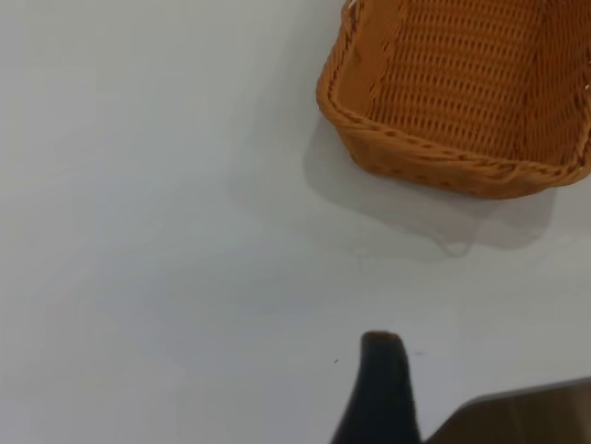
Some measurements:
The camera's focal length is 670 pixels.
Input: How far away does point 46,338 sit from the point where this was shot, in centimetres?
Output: About 48.6 centimetres.
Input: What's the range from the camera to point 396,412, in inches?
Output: Somewhere near 3.8 inches.
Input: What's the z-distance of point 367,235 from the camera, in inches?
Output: 20.4 inches from the camera.
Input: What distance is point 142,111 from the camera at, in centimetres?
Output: Looks like 57.9 centimetres.
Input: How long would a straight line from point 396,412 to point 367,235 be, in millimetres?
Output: About 426 millimetres.
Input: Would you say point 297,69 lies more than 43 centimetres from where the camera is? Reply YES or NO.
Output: YES
